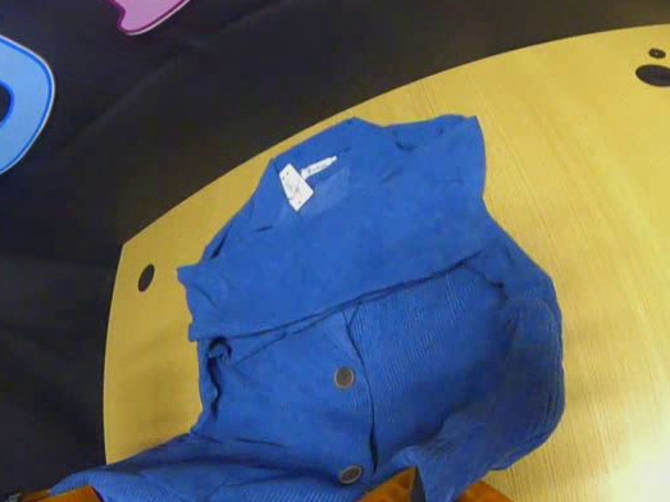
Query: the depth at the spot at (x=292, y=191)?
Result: 575 mm.
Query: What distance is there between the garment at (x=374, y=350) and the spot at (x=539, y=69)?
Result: 461 mm.
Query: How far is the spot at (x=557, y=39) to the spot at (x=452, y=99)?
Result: 208 mm.
